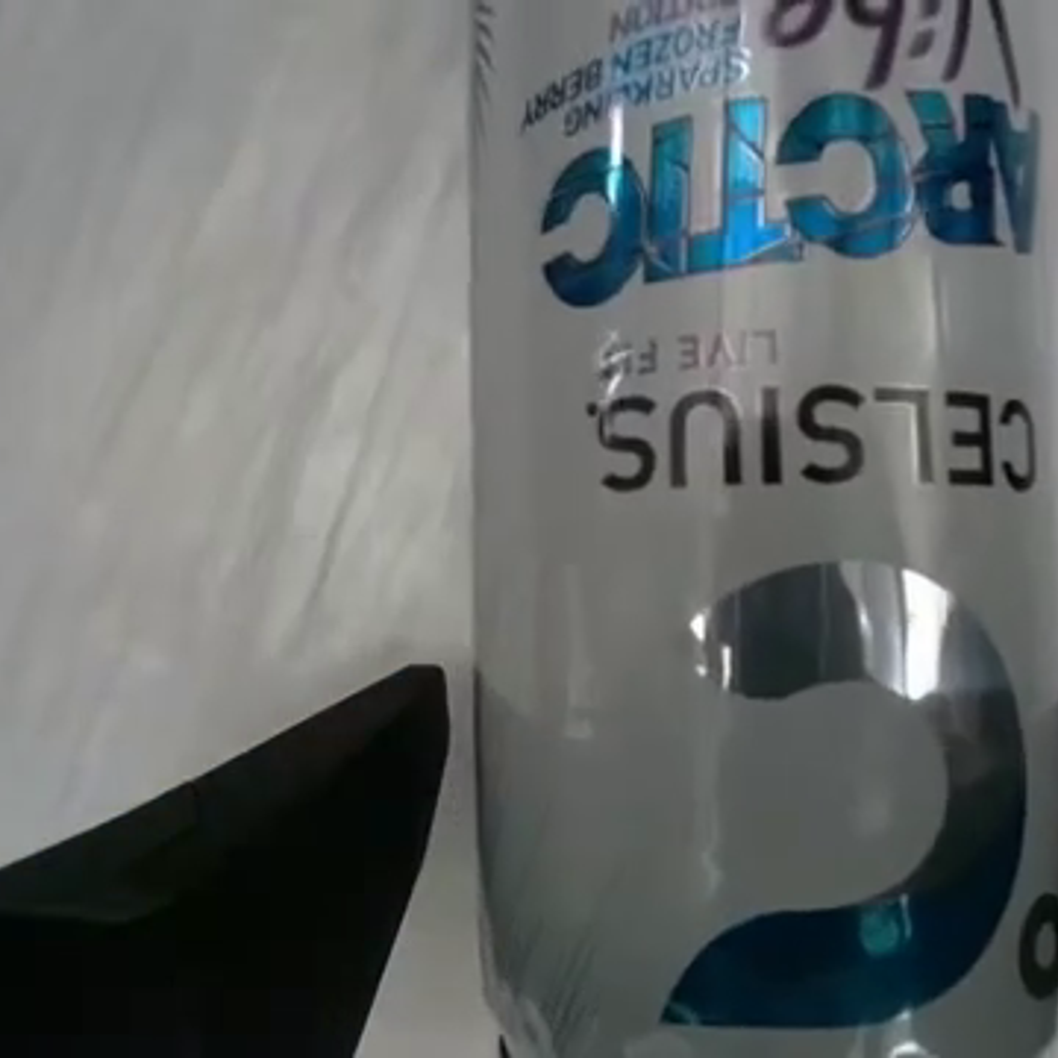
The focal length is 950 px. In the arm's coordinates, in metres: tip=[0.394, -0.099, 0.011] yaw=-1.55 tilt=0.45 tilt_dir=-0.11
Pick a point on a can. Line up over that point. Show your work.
Can: at (768, 559)
Going straight down, the gripper lands at: (742, 703)
Gap right in the picture ≈ -0.003 m
Gap up in the picture ≈ 0.015 m
Picture right, in the arm's axes = (cos(yaw), sin(yaw)) = (cos(-1.55), sin(-1.55)) = (0.021, -1.000)
Picture up, in the arm's axes = (-sin(yaw), cos(yaw)) = (1.000, 0.021)
Move = gap right × picture right + gap up × picture up = -0.003 × (0.021, -1.000) + 0.015 × (1.000, 0.021) = (0.015, 0.003) m
Target = tip + move = (0.394, -0.099) + (0.015, 0.003) = (0.409, -0.096) m
Distance to move = √(0.015² + 0.003²) = 0.015 m
Lined up before the move (within 0.02 m)? 0.015 < 0.02, so yes
